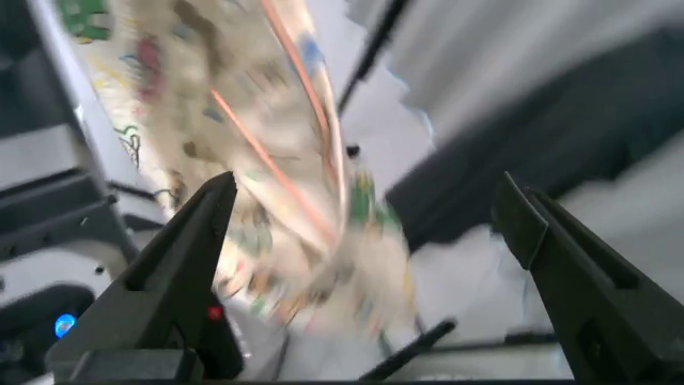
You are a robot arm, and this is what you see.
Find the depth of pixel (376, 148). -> Somewhere near 55.0 in.
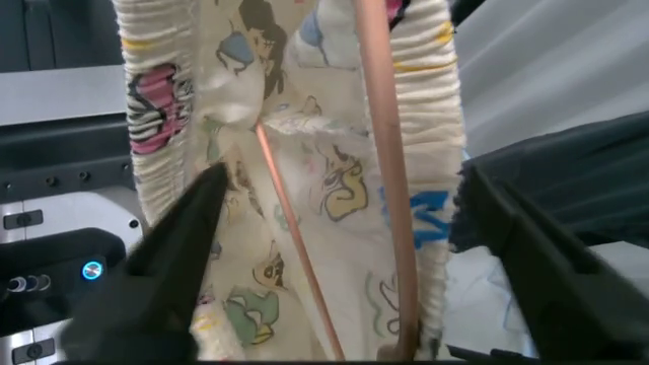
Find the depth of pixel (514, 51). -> Somewhere near 45.4 in.
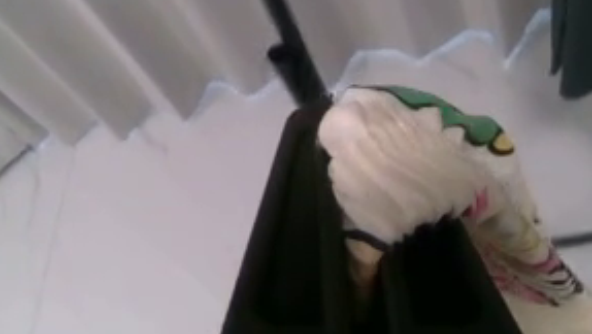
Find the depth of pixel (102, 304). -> Somewhere near 56.9 in.
